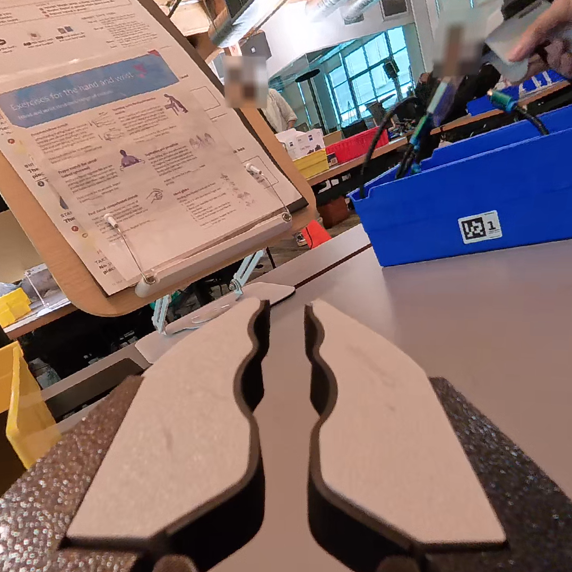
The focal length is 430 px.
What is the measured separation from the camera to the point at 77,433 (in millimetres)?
77

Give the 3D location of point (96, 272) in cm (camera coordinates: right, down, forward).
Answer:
(-19.8, -0.9, 45.5)

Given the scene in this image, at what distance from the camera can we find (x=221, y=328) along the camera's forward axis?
4.33 inches

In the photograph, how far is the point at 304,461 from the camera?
0.251 m

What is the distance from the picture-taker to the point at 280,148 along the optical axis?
622 millimetres

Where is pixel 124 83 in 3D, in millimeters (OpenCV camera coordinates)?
(-201, -245, 577)

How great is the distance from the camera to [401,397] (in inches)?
3.36

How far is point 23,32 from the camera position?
0.574 metres

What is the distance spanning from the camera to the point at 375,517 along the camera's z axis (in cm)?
6.1

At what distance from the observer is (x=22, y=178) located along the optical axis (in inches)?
18.80

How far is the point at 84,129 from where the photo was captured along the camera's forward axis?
0.529 meters

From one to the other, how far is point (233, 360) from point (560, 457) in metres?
0.180

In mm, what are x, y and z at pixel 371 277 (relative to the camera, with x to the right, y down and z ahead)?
(108, -4, 543)
